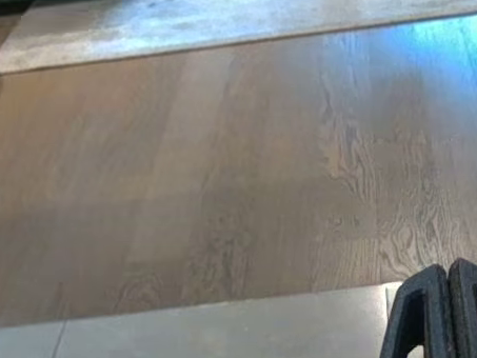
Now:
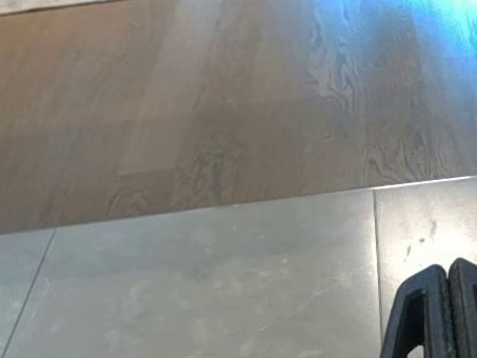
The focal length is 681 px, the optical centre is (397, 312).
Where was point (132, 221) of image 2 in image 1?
[142, 316]
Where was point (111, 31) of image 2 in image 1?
[119, 94]
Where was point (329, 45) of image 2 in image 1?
[339, 117]
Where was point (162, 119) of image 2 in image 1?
[171, 199]
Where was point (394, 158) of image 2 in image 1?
[406, 250]
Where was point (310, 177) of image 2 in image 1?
[321, 270]
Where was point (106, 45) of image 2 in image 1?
[114, 111]
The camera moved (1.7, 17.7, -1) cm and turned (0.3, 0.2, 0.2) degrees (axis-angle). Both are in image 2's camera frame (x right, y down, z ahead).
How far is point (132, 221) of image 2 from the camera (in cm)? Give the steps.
In image 1: (142, 316)
Lens distortion: small
Corrected for the turn = (142, 316) rotated by (-0.3, -0.2, -0.2) degrees = (139, 320)
Parallax in y = 320 - 221 = 99 px
Pixels from centre = 320 - 312 = 8 px
Depth = (focal length · move down - pixels from centre · move ahead) / parallax = (681 · 17.7 - 8 · (-1)) / 99 = (12053.7 - (-8)) / 99 = 12061.7 / 99 = 121.8 cm
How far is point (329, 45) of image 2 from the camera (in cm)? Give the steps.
In image 1: (339, 117)
Lens distortion: small
Corrected for the turn = (339, 117) rotated by (-0.3, -0.2, -0.2) degrees = (336, 121)
Parallax in y = 121 - 45 = 76 px
Pixels from centre = 121 - 312 = -191 px
Depth = (focal length · move down - pixels from centre · move ahead) / parallax = (681 · 17.7 - (-191) · (-1)) / 76 = (12053.7 - 191) / 76 = 11862.7 / 76 = 156.1 cm
